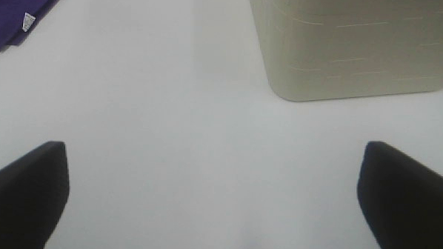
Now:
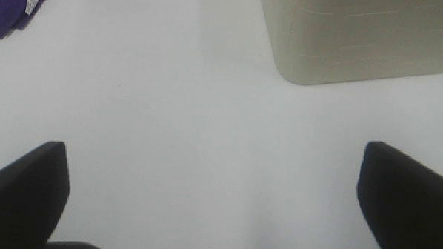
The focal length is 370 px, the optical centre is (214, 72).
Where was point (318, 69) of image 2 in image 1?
[311, 83]
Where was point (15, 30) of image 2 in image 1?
[11, 46]
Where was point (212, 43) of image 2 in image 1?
[207, 60]
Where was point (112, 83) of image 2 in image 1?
[105, 97]
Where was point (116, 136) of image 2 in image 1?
[107, 149]
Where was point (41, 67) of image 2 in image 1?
[35, 81]
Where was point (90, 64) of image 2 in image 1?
[83, 79]
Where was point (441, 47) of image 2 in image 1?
[431, 62]
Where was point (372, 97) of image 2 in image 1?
[365, 113]
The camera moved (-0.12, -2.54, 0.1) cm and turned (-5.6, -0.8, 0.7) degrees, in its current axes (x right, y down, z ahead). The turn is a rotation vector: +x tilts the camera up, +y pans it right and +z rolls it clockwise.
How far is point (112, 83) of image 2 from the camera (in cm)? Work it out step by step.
Match in image 1: (105, 97)
Lens distortion: small
Corrected for the turn = (105, 97) rotated by (5.6, 0.8, -0.7) degrees = (111, 62)
Parallax in y = 62 - 83 = -21 px
Pixels from centre = 62 - 72 = -10 px
Depth = (focal length * move down - pixels from centre * move ahead) / parallax = (370 * (-2.54) - (-10) * 0.1) / (-21) = (-939.8 - (-1)) / (-21) = -938.8 / (-21) = 44.7 cm
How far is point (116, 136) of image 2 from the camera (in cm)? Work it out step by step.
Match in image 1: (107, 149)
Lens distortion: small
Corrected for the turn = (107, 149) rotated by (5.6, 0.8, -0.7) degrees = (115, 113)
Parallax in y = 113 - 136 = -23 px
Pixels from centre = 113 - 72 = 41 px
Depth = (focal length * move down - pixels from centre * move ahead) / parallax = (370 * (-2.54) - 41 * 0.1) / (-23) = (-939.8 - 4.1) / (-23) = -943.9 / (-23) = 41.0 cm
